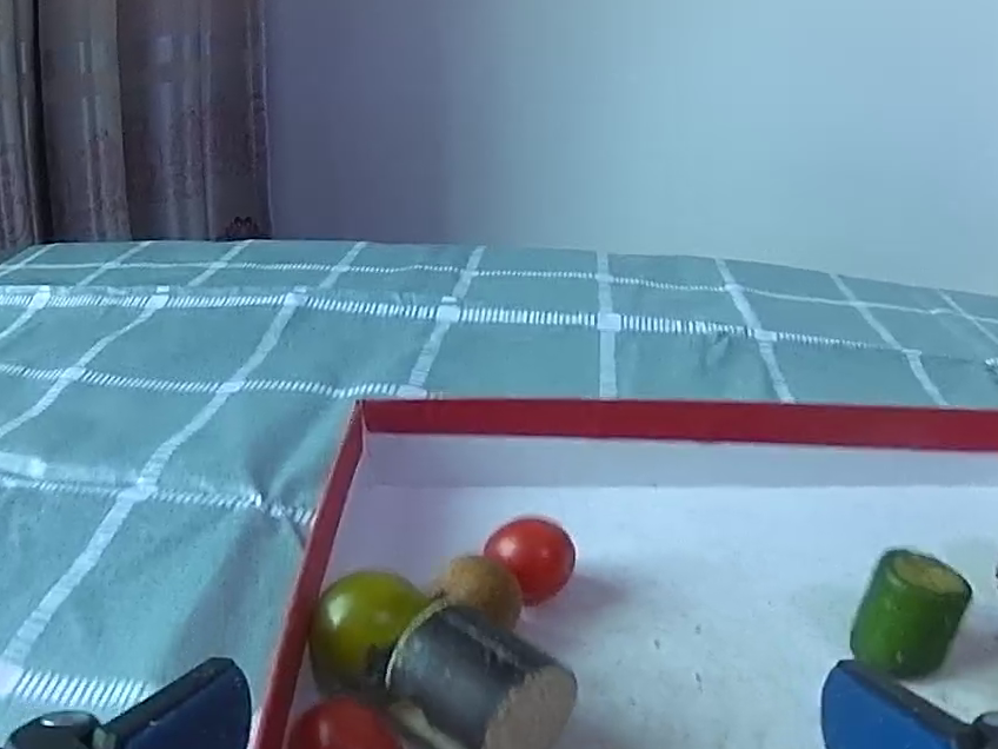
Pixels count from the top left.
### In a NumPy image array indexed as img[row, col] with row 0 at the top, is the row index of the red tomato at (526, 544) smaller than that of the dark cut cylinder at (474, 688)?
yes

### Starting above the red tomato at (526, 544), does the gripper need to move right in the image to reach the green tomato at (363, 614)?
no

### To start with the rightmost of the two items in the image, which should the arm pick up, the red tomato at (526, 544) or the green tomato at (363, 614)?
the red tomato

